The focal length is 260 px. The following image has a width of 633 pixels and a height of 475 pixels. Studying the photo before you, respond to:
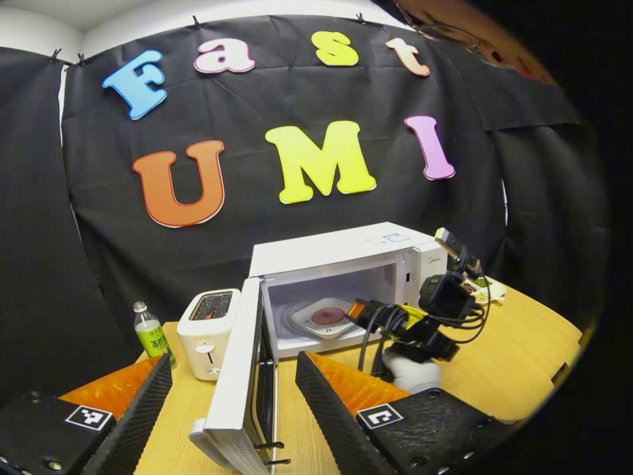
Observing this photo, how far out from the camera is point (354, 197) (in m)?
0.86

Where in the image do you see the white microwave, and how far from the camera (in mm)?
[346,254], 494 mm

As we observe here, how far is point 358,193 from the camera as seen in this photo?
2.840 feet

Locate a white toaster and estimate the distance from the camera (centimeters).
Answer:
[209,329], 39.1 centimeters

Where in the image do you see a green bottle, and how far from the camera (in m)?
[149, 336], 0.399 m

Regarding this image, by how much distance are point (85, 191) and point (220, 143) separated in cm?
50.0

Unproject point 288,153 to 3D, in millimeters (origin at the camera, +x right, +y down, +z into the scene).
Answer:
(-80, -311, 798)

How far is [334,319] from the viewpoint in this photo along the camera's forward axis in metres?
0.58

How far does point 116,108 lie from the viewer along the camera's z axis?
0.58 m

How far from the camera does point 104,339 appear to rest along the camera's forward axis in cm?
57.2

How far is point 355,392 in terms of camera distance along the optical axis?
97 mm

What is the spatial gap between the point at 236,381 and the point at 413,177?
918 mm

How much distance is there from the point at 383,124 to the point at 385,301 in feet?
2.32

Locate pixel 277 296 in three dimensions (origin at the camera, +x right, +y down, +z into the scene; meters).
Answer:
(-0.095, 0.172, 0.637)

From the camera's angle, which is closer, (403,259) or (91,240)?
(403,259)

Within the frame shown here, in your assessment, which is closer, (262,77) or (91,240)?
(91,240)

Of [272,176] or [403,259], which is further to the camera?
[272,176]

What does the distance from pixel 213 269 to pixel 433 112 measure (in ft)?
3.62

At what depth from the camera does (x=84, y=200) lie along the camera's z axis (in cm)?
56.9

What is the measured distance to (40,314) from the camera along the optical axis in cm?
36.2
